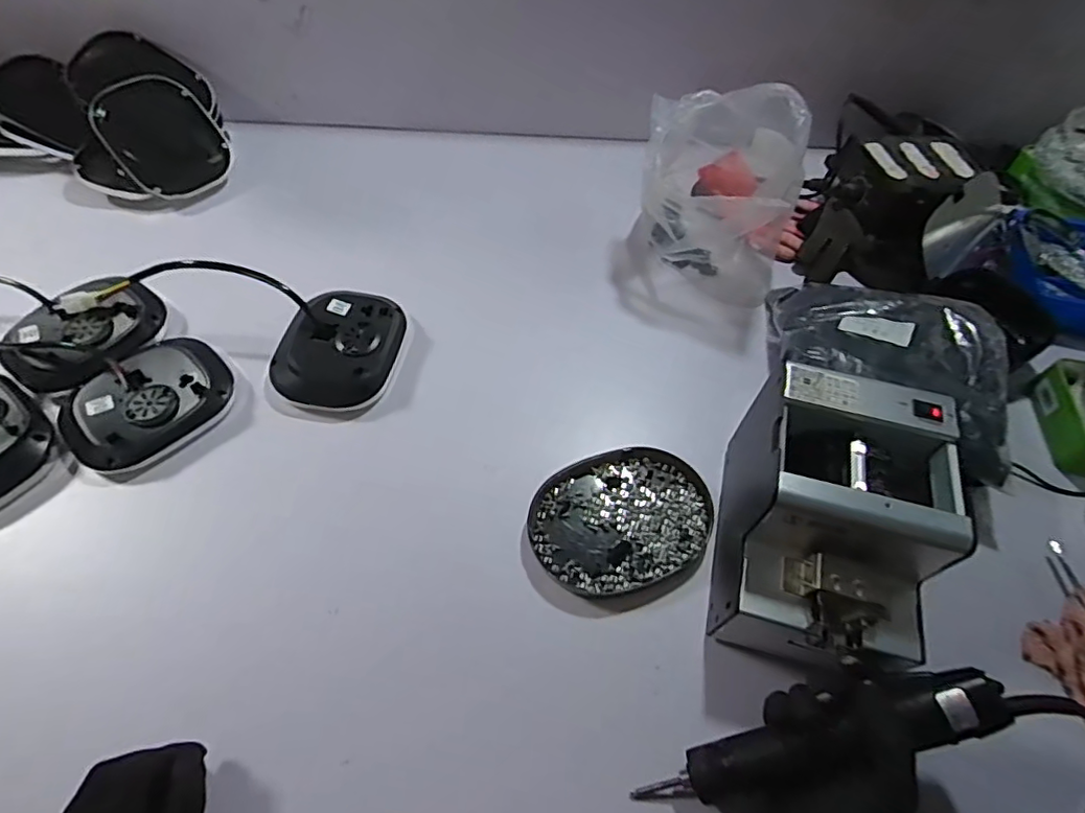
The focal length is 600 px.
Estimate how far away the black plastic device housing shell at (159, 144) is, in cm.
71.8
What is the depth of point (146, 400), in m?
0.541
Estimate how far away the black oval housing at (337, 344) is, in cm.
59.3
